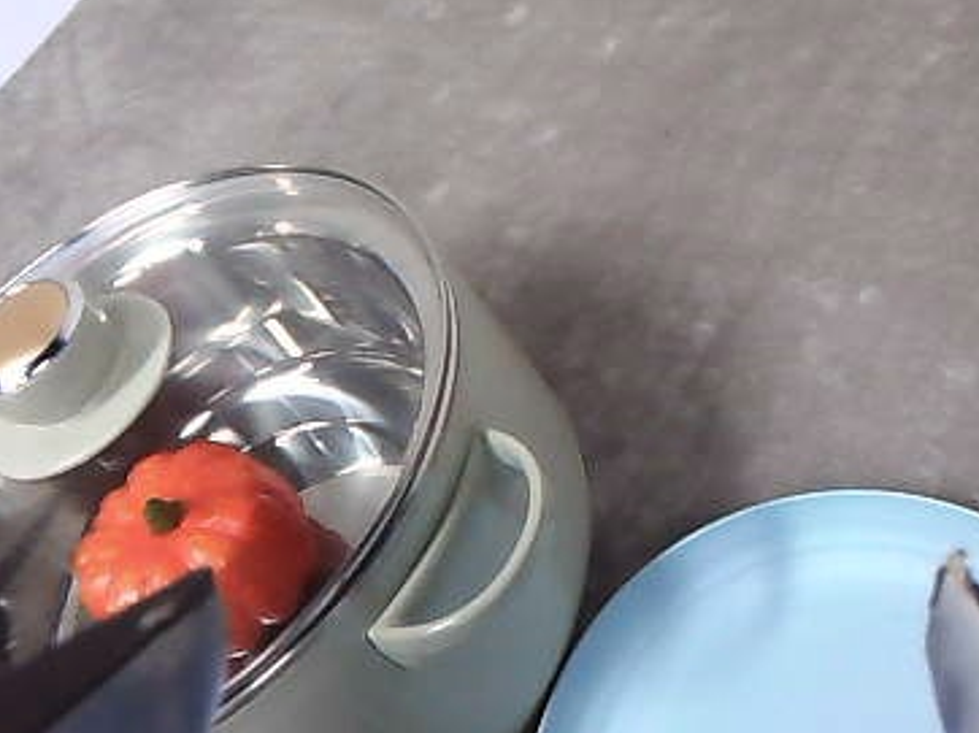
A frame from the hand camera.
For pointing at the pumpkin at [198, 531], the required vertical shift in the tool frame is down.
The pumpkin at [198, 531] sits 308 mm from the gripper's fingertips.
